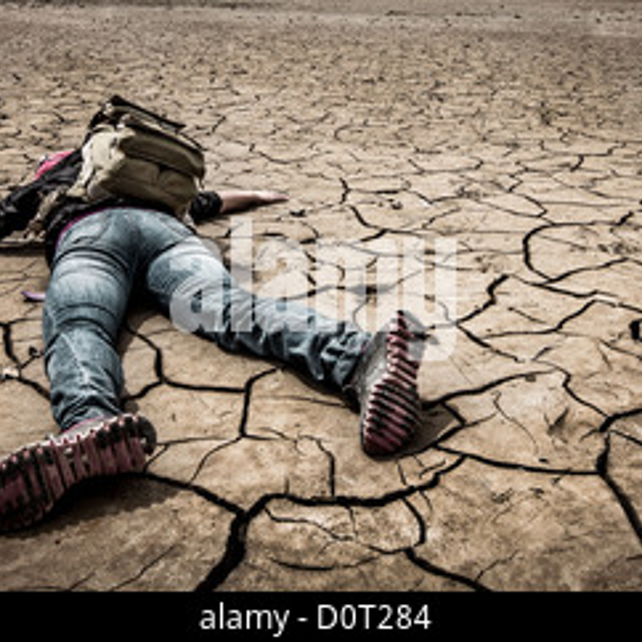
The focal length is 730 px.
Grasp planning: width of the blue jeans at (x=179, y=295)?
(A) 1.11 m (B) 1.95 m (C) 0.63 m (D) 0.36 m
Answer: (D) 0.36 m
Give me the range from the camera to the purple boot at (x=57, y=470).
(A) 0.56 m (B) 0.97 m
Answer: (B) 0.97 m
From where this photo was taken, how far away is the blue jeans at (x=179, y=295)?
(A) 1.38 m (B) 0.93 m
Answer: (A) 1.38 m
